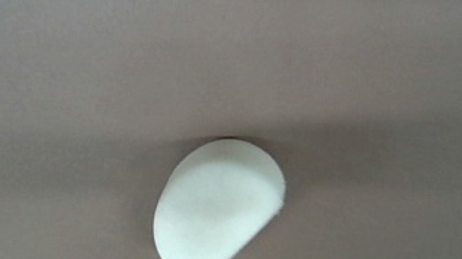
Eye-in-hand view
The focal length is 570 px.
width of the bun in scene (cm): 6.5
camera depth of the bun (cm): 24.5
